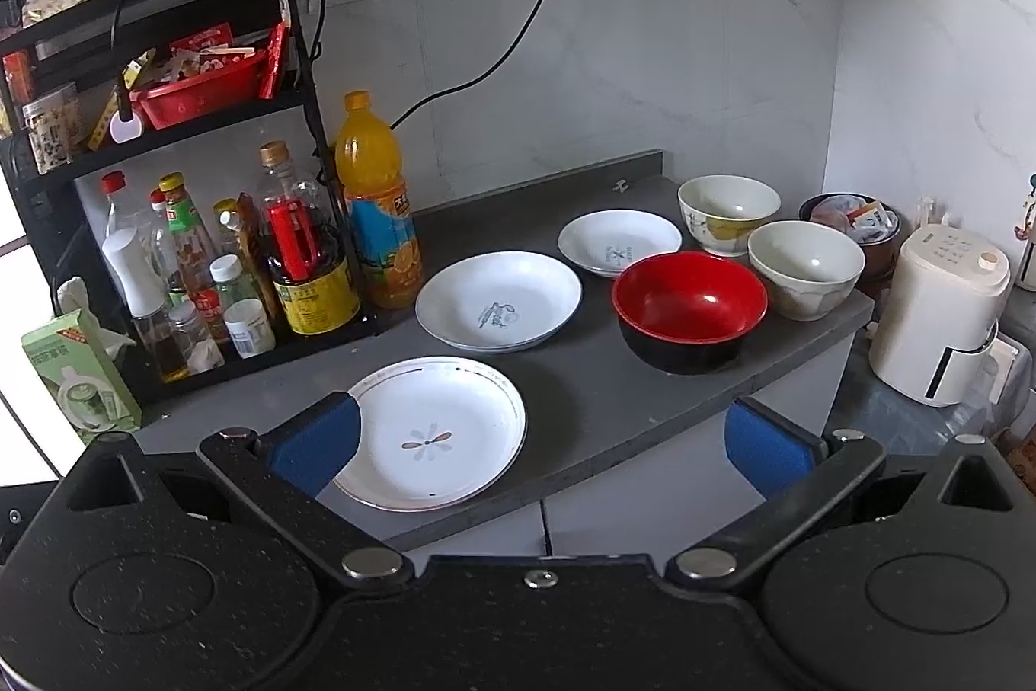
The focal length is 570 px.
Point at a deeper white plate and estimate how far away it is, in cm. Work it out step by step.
Location: (497, 300)
Opposite edges: (415, 302), (580, 302)
Size in the image = 580 - 415 = 165 px
True size ≈ 19.9 cm
Depth = focal length * true size / size in the image = 570 * 19.9 / 165 = 68.7 cm
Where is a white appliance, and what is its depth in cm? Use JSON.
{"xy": [939, 315], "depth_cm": 68.2}
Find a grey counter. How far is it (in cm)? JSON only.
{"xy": [601, 407], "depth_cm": 55.6}
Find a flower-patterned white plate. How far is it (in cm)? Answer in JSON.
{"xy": [438, 430], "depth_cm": 53.3}
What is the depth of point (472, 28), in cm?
75.2
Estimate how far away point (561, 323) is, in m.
0.624
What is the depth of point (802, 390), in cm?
63.8
